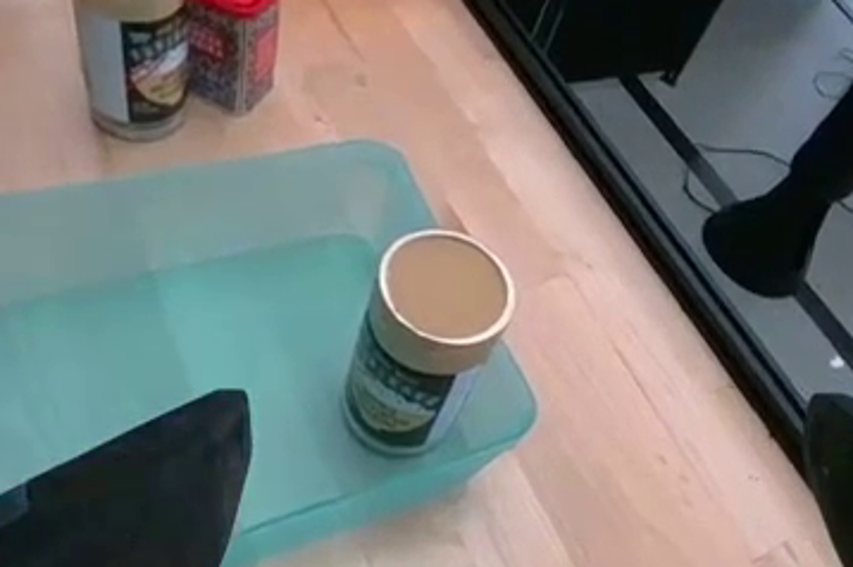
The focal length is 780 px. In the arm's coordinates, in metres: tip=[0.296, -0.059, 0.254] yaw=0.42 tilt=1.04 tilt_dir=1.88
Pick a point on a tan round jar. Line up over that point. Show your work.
Tan round jar: pixel (432, 341)
Where the gripper would land: below the image
Gap right in the image: about 0.010 m
Gap up in the image: about 0.117 m
Image right, in the arm's axes = (cos(yaw), sin(yaw)) = (cos(0.42), sin(0.42)) = (0.913, 0.408)
Image up, in the arm's axes = (-sin(yaw), cos(yaw)) = (-0.408, 0.913)
Move = gap right * image right + gap up * image up = 0.010 * (0.913, 0.408) + 0.117 * (-0.408, 0.913) = (-0.039, 0.111) m
New position = tip + move = (0.296, -0.059) + (-0.039, 0.111) = (0.257, 0.052) m
Distance to move = sqrt((-0.039)^2 + 0.111^2) = 0.118 m
Lined up to begin with (within 0.02 m)? 0.118 >= 0.02, so no
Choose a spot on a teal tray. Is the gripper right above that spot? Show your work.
Teal tray: pixel (1, 308)
Where the gripper would land: below the image
Gap right in the image: about -0.191 m
Gap up in the image: about 0.173 m
Image right, in the arm's axes = (cos(yaw), sin(yaw)) = (cos(0.42), sin(0.42)) = (0.913, 0.408)
Image up, in the arm's axes = (-sin(yaw), cos(yaw)) = (-0.408, 0.913)
Move = gap right * image right + gap up * image up = -0.191 * (0.913, 0.408) + 0.173 * (-0.408, 0.913) = (-0.245, 0.080) m
New position = tip + move = (0.296, -0.059) + (-0.245, 0.080) = (0.051, 0.021) m
Distance to move = sqrt((-0.245)^2 + 0.080^2) = 0.258 m
Lined up (within 0.02 m)? 0.258 >= 0.02, so no
